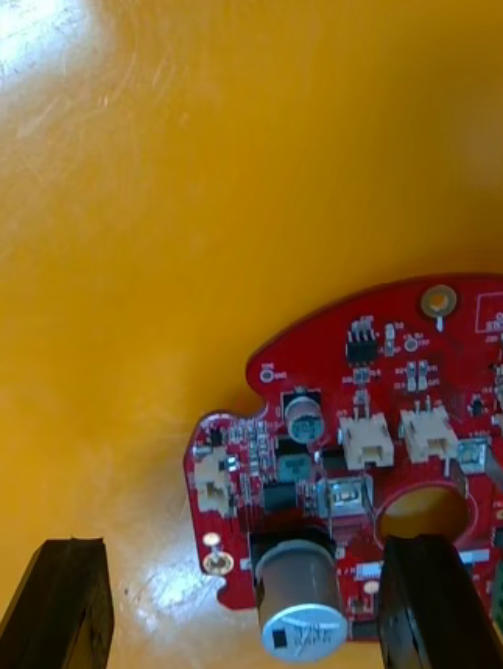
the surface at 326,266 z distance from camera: 0.114m
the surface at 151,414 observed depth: 0.123m
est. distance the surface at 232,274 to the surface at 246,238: 0.007m
